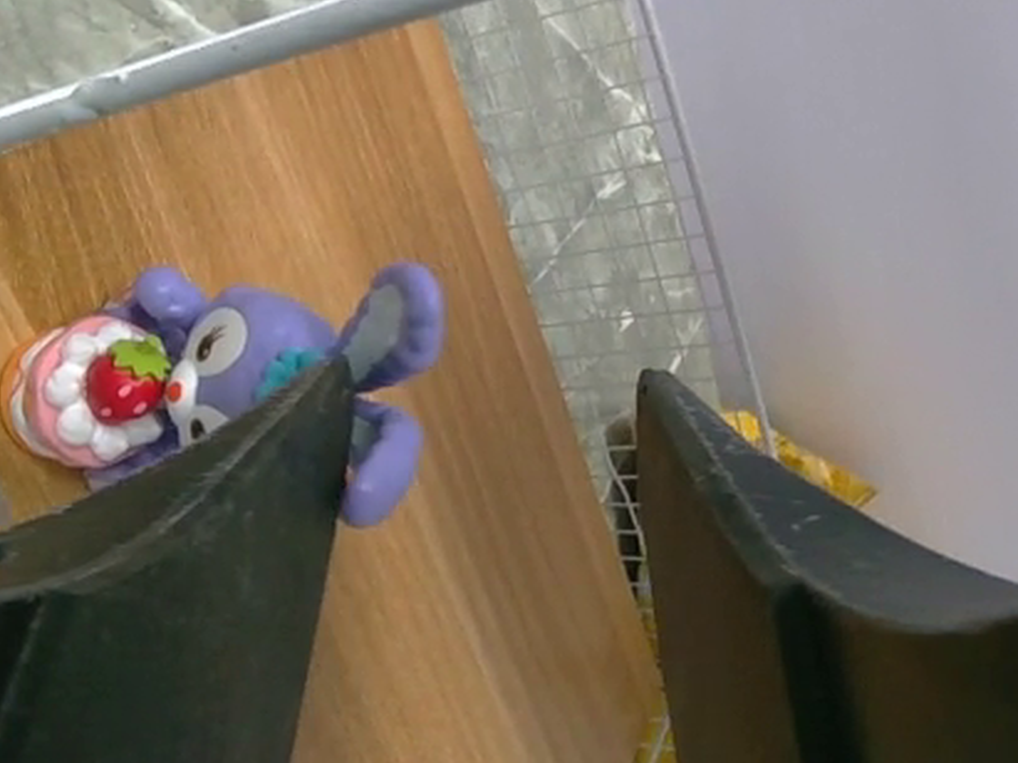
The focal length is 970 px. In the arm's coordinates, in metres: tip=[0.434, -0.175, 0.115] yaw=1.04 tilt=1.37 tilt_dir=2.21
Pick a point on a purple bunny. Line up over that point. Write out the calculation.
Purple bunny: pixel (239, 343)
Where the gripper would land: (68, 412)
Gap right in the picture ≈ -0.010 m (as if seen from straight overhead; perspective puts the point's pixel right of the landing spot)
Gap up in the picture ≈ 0.008 m
Picture right, in the arm's axes = (cos(yaw), sin(yaw)) = (cos(1.04), sin(1.04)) = (0.506, 0.862)
Picture up, in the arm's axes = (-sin(yaw), cos(yaw)) = (-0.862, 0.506)
Move = gap right * picture right + gap up * picture up = -0.010 * (0.506, 0.862) + 0.008 * (-0.862, 0.506) = (-0.012, -0.005) m
New position = tip + move = (0.434, -0.175) + (-0.012, -0.005) = (0.422, -0.180) m
Length of the move = sqrt((-0.012)^2 + (-0.005)^2) = 0.013 m
Already lined up (within 0.02 m)? 0.013 < 0.02, so yes
